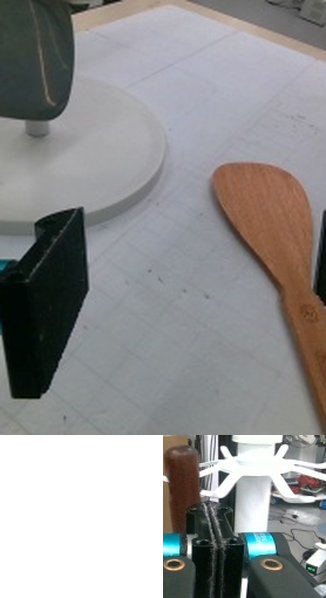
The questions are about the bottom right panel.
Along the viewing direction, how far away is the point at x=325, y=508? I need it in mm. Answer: 2998 millimetres
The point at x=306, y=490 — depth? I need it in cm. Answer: 298.7 centimetres
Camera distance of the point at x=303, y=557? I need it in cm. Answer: 208.1 centimetres
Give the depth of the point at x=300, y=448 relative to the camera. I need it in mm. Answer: 2962 millimetres
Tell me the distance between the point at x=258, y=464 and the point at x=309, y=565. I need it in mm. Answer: 1660 millimetres
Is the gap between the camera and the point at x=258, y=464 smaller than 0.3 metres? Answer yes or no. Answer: Yes
